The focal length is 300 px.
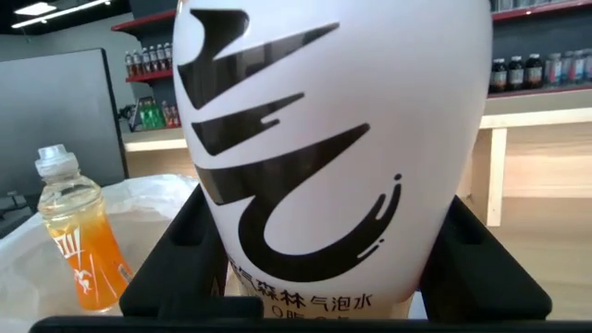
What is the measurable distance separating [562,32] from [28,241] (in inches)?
85.15

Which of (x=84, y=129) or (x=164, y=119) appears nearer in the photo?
(x=84, y=129)

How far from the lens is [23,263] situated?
389 mm

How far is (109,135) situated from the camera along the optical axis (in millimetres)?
639

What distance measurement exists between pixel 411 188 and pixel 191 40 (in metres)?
0.052

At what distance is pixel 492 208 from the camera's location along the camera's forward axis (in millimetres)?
458

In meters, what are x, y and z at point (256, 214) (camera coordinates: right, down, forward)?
(-0.008, 0.010, 0.065)

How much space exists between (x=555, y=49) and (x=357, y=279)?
2.093 meters

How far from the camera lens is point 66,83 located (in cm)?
61.6

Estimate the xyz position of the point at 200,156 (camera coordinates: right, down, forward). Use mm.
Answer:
(-21, -2, 67)

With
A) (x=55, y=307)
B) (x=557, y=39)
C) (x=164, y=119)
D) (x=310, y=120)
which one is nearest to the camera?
(x=310, y=120)

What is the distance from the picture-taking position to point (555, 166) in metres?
0.485

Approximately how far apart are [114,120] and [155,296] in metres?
0.673

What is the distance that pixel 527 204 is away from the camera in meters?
0.497

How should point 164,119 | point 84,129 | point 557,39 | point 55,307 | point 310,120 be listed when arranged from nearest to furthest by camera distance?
point 310,120
point 55,307
point 84,129
point 557,39
point 164,119

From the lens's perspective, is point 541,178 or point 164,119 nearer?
point 541,178

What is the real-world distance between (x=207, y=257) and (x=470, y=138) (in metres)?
0.068

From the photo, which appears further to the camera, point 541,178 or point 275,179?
point 541,178

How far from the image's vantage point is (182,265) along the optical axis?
0.075 meters

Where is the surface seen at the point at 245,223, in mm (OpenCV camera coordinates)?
(-11, 12, 68)

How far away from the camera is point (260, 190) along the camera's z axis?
62 mm

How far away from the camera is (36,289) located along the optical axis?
16.00 inches

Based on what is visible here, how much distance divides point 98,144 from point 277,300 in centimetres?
70.8
